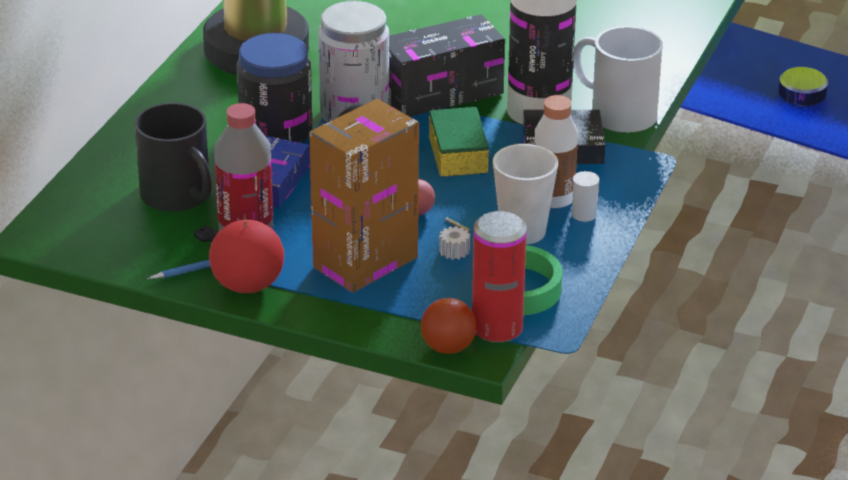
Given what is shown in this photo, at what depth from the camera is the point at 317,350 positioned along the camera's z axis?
2525mm

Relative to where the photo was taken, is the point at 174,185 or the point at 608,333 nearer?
the point at 174,185

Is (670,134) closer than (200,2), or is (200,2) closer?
(200,2)

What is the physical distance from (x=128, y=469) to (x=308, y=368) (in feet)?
1.496

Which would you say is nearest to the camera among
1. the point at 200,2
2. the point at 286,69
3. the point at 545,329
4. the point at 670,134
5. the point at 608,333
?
the point at 545,329

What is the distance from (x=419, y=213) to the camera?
267.9 centimetres

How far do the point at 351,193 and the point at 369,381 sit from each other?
3.928 ft

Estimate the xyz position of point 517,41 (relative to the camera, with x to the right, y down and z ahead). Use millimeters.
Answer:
(107, -228, 2792)

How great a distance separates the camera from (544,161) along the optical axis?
2.642 meters

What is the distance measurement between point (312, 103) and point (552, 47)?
0.304 m

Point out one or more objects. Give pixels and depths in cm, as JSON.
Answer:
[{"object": "can", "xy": [499, 276], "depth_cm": 245.3}]

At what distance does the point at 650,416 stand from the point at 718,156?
723 mm

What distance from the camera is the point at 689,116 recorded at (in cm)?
428.4

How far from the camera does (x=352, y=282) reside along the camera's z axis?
8.421 ft

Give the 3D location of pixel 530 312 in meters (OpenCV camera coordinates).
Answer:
(0.112, 0.076, 2.545)

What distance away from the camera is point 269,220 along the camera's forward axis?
8.700 ft

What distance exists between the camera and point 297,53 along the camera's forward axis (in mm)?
2758

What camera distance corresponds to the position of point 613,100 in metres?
2.818
